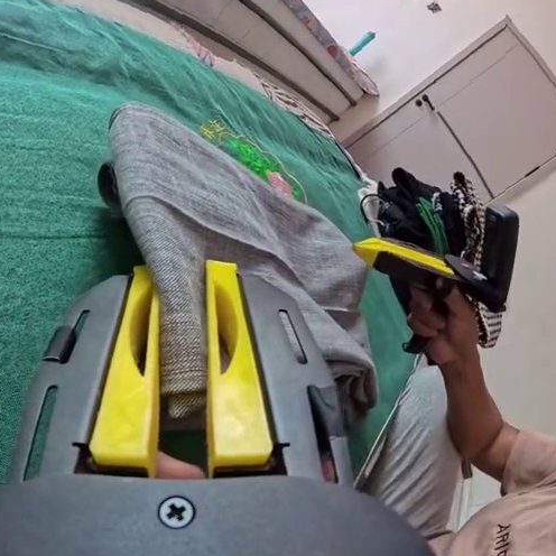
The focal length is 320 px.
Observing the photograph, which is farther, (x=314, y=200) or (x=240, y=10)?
(x=240, y=10)

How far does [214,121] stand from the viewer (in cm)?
65.6

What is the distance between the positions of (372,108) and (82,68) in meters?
3.625

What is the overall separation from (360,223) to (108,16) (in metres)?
1.044

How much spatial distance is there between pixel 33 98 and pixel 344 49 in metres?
3.060

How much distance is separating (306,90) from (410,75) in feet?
4.508

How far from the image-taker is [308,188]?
2.899 ft

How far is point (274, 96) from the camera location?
1.197 metres

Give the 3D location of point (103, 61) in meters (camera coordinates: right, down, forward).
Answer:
(-0.297, -0.412, 0.441)

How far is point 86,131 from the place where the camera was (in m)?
0.339

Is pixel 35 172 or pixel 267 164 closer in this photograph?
pixel 35 172

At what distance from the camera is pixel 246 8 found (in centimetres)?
156.4

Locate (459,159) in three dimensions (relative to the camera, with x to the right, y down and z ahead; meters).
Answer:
(1.981, -1.186, 3.032)

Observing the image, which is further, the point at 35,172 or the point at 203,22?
the point at 203,22

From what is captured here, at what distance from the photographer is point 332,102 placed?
10.424 ft

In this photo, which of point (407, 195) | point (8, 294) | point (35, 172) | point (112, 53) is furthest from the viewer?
point (407, 195)

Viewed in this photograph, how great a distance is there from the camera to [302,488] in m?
0.056

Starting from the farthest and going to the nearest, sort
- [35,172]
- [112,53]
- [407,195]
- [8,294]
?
1. [407,195]
2. [112,53]
3. [35,172]
4. [8,294]

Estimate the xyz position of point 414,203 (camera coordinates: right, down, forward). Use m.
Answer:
(0.545, -0.280, 1.199)

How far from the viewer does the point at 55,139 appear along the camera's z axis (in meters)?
0.293

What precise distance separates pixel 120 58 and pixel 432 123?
3504mm

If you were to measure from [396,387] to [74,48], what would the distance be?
100.5 cm

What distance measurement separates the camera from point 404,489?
644 mm
